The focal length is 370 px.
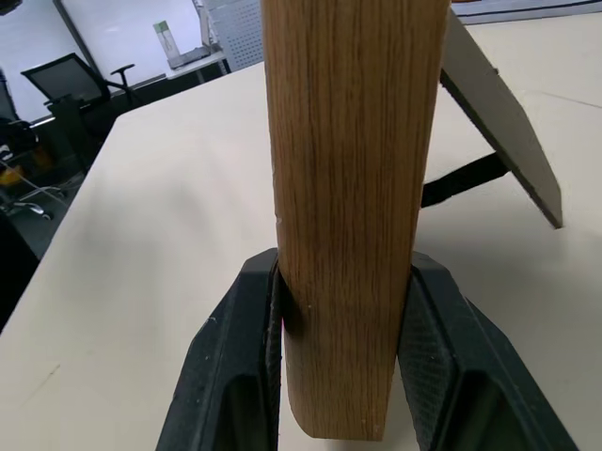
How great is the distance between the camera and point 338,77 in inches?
2.50

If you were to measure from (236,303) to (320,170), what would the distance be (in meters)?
0.029

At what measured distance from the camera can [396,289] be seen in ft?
0.246

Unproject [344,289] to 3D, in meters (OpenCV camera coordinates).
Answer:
(0.010, 0.013, 0.076)

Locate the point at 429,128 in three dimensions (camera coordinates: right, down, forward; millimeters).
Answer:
(24, -18, 67)

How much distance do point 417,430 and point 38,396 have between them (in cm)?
15.7

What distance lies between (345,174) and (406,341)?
39 millimetres

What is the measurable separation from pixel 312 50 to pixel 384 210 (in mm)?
31

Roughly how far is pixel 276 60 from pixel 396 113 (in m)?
0.023

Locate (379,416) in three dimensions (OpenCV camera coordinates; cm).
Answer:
(2.2, 5.0, 9.7)

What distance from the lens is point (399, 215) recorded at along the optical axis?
2.77 inches

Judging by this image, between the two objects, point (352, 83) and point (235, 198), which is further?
point (235, 198)

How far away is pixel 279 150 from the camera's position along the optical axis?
0.069m

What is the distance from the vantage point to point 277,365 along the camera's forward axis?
0.225ft

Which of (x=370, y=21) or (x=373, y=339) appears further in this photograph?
(x=373, y=339)

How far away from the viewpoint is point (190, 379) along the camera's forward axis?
0.060 m

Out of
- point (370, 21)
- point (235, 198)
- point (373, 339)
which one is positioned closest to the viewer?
point (370, 21)

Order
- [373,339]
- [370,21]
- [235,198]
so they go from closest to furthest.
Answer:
[370,21]
[373,339]
[235,198]

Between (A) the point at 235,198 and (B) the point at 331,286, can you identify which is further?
(A) the point at 235,198

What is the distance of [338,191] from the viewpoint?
7.0 centimetres

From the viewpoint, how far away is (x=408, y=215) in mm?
71

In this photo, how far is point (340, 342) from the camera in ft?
0.272

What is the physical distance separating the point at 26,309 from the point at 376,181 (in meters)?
0.235
